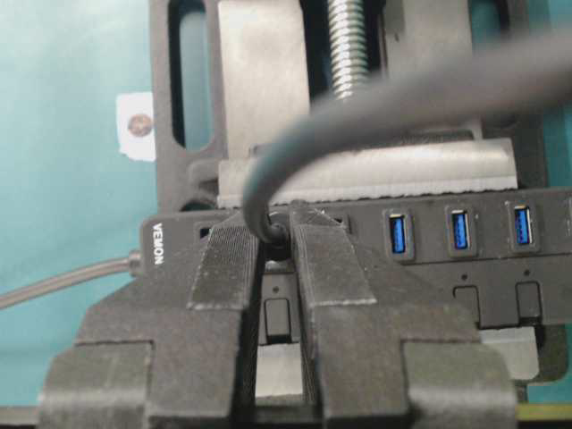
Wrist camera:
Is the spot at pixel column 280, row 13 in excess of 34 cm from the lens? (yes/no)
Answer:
No.
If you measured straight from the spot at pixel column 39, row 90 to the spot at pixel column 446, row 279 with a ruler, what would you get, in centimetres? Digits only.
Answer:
19.1
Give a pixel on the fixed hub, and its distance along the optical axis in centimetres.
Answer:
column 537, row 259, 19.2 cm
